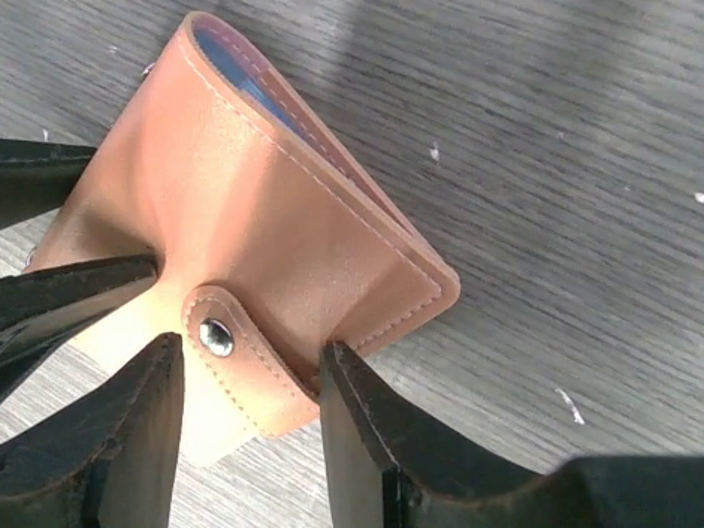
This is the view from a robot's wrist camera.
what's the side-to-side gap from the fingers to the wallet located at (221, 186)
I'd say 0.6 cm to the left.
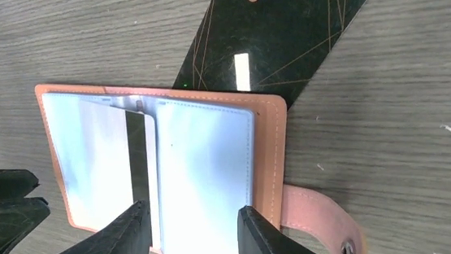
what's the side-to-side gap from the fingers to the salmon-tan folding leather-look wallet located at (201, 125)
I'd say 0.4 cm to the right.
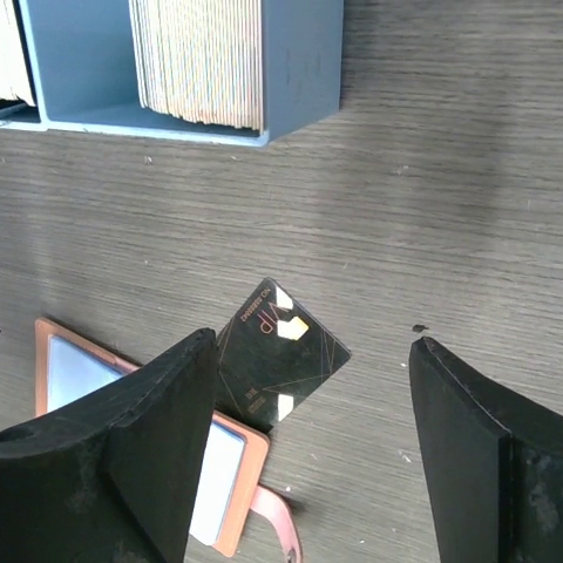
what's the side-to-side gap from the fingers to the black credit card
I'd say 1.6 cm to the left.
